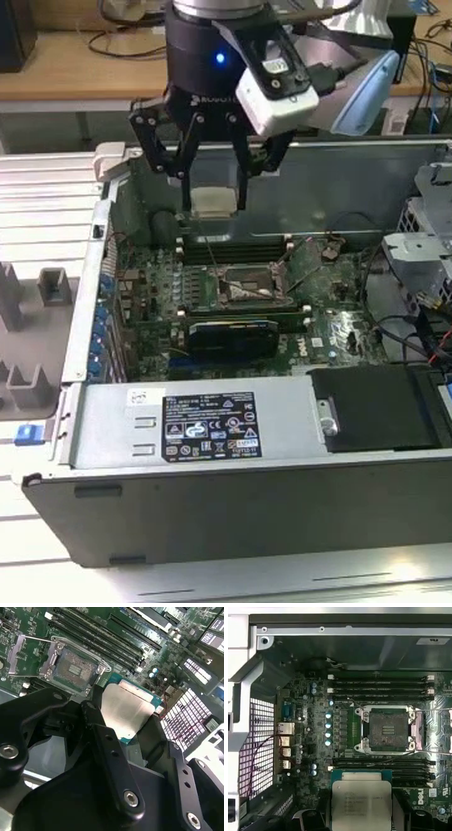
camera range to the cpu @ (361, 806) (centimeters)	15.0
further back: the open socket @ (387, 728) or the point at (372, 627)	open socket @ (387, 728)
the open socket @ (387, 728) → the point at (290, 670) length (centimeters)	16.2
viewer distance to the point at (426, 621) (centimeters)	17.2
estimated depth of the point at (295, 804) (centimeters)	32.8
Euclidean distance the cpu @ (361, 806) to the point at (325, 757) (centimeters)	18.1
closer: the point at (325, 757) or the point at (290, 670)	point at (290, 670)
